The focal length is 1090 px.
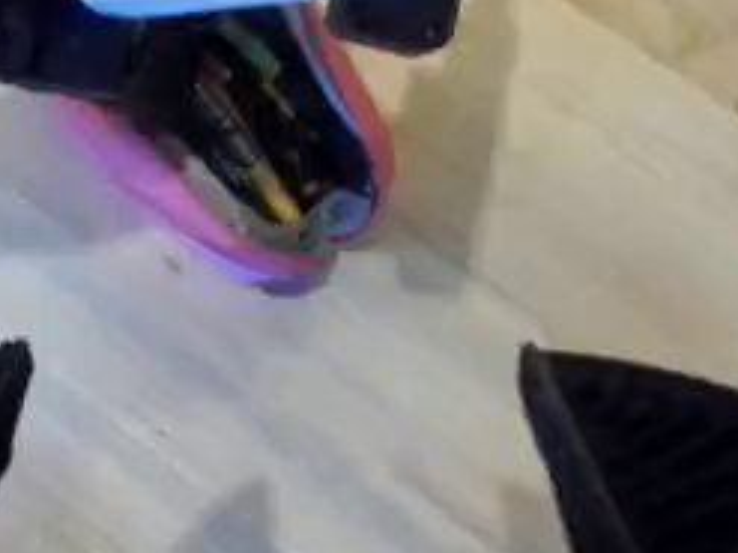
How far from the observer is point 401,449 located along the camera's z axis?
48.2cm

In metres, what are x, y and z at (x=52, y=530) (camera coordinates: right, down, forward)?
(-0.138, 0.111, 0.467)

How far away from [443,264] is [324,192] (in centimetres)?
7.2

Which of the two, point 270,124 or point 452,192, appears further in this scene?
point 452,192

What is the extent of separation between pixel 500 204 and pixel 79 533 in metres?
0.238

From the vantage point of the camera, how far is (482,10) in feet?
1.710

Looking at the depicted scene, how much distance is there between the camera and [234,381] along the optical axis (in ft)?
1.587

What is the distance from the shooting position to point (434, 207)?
503mm

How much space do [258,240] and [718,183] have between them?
21.5 centimetres

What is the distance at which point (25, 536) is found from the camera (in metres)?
0.466

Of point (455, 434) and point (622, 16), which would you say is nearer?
point (455, 434)

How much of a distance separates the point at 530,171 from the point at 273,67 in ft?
0.439

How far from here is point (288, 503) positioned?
475mm

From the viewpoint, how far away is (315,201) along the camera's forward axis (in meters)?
0.460

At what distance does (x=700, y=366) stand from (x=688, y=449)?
36.2cm

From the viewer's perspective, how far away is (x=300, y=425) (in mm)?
482

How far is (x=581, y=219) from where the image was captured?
0.505 metres

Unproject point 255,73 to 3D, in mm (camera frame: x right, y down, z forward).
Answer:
(-47, -84, 446)

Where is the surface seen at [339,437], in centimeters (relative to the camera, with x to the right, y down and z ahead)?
(-1.4, 7.1, 48.1)

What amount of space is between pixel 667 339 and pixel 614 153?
0.286ft
